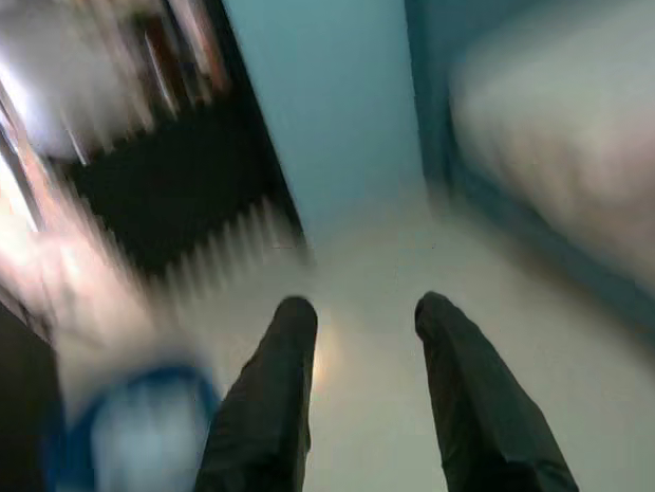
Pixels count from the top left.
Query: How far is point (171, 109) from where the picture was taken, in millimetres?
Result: 985mm, roughly.
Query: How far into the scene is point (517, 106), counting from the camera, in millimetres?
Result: 872mm or so.
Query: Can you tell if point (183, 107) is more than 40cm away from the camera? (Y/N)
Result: Y
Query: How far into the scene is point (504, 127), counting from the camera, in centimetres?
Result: Approximately 92.5cm.
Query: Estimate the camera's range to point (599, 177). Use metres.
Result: 0.758m from the camera.
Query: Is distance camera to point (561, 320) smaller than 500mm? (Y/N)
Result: N
